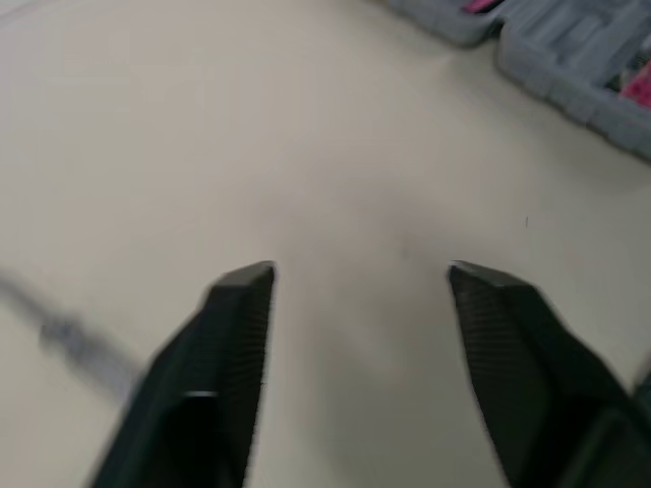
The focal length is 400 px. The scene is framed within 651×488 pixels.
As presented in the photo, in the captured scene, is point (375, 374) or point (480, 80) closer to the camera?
point (375, 374)

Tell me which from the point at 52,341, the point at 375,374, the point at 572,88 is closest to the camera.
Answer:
the point at 375,374

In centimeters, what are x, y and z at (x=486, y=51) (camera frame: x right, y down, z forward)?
(9.5, -11.3, 23.5)

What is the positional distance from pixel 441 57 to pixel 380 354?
18.1 centimetres

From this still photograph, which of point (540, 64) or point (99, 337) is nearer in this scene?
point (99, 337)

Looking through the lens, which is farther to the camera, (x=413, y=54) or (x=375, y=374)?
(x=413, y=54)

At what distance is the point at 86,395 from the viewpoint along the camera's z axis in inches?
5.96

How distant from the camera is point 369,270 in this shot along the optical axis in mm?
169

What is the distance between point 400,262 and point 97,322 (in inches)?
5.09

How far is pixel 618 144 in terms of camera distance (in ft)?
0.665

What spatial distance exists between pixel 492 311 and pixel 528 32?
223mm

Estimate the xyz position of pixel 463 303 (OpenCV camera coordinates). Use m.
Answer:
(0.032, 0.014, 0.093)

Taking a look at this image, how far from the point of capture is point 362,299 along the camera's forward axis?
0.522 feet

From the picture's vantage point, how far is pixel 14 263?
17.8 cm

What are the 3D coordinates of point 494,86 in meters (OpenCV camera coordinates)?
(0.095, -0.088, 0.224)

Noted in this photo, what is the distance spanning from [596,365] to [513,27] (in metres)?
0.231

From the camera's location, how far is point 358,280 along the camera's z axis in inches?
6.51

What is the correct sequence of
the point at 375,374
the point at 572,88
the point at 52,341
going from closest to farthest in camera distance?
the point at 375,374 < the point at 52,341 < the point at 572,88

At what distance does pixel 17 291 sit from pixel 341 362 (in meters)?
0.144

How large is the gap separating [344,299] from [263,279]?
0.076 m

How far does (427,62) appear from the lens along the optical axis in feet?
0.760

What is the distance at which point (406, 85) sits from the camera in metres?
0.224

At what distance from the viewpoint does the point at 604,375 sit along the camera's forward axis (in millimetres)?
62
